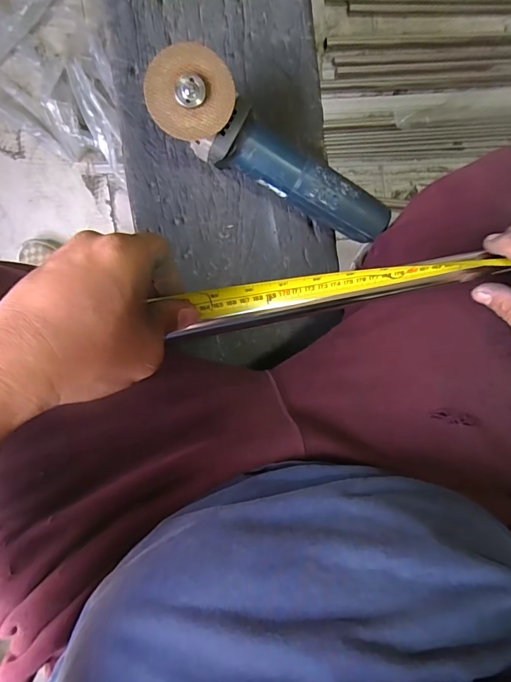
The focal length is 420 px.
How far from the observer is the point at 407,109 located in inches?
35.12

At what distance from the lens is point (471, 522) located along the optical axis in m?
0.278

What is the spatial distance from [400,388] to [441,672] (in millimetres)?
209

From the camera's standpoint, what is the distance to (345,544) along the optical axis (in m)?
0.245

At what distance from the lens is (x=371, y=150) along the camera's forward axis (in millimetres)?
928

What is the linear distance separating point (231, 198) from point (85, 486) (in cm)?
36.1

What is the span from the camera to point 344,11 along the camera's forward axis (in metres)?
0.872

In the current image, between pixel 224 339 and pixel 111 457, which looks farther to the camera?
pixel 224 339

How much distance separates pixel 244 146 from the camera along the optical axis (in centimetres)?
45.1

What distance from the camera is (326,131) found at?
928 mm

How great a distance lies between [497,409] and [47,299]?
1.147ft

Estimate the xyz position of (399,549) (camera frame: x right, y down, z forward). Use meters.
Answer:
(0.084, 0.122, 0.243)

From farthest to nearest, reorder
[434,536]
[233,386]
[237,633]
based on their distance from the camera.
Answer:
[233,386] → [434,536] → [237,633]

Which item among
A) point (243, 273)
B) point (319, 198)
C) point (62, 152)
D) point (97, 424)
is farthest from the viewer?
point (62, 152)

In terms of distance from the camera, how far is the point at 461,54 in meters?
0.933

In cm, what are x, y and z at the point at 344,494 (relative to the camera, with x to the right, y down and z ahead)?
(6.0, 10.4, 28.1)

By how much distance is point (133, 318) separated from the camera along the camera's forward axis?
235 mm

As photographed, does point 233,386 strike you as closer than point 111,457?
No

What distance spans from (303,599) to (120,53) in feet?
1.869

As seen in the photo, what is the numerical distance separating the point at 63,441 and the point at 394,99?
944 mm

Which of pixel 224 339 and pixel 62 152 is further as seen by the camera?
pixel 62 152

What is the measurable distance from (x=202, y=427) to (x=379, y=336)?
0.180 meters

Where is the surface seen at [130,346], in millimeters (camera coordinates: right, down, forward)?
(-70, 3, 235)
